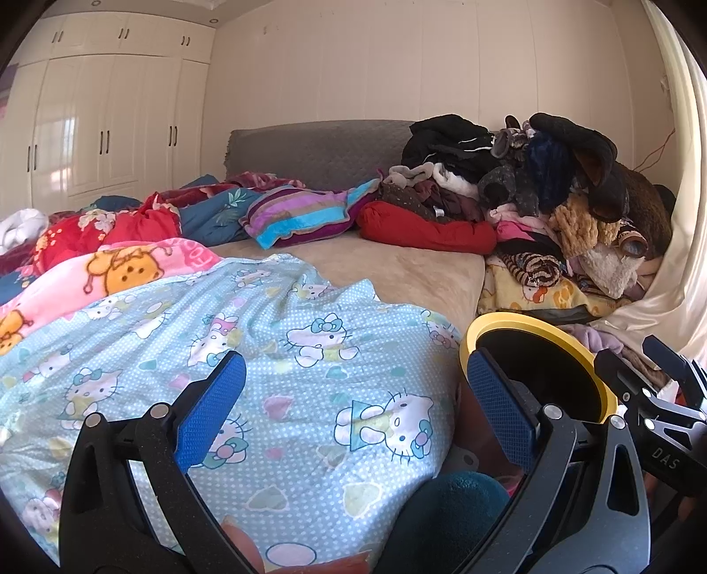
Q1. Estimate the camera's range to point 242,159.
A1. 1949 millimeters

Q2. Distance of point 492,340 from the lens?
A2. 388 millimeters

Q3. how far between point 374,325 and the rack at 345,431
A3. rack not visible

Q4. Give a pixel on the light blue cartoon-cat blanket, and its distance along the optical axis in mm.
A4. 274,353, 346 millimeters

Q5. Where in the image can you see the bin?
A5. 535,322

